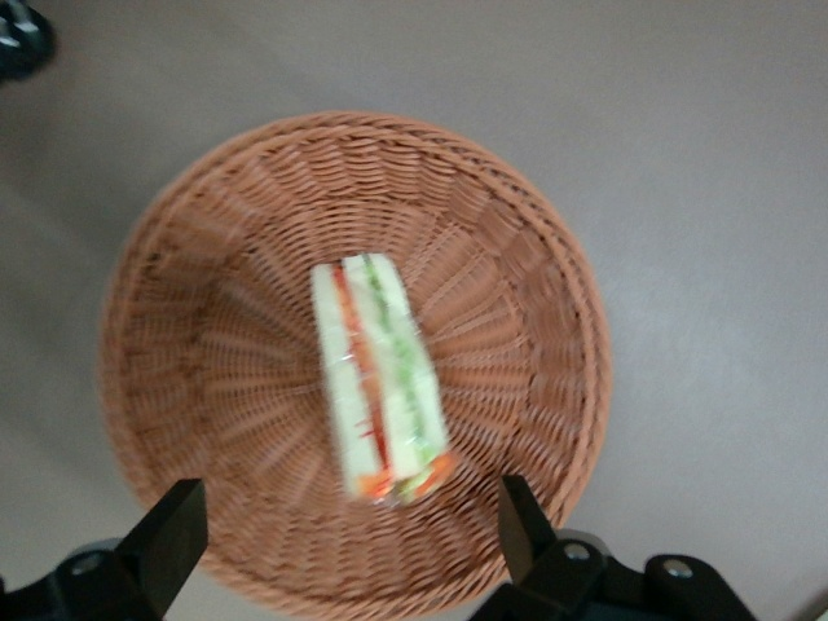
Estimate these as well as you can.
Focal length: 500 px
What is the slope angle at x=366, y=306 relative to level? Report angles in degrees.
51
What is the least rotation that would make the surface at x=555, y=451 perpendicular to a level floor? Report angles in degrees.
30
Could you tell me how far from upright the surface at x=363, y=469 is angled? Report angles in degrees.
72
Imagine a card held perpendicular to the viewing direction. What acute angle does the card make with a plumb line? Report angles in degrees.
84
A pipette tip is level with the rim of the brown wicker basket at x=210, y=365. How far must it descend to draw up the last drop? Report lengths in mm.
45
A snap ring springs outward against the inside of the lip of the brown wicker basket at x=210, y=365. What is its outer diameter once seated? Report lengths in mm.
272
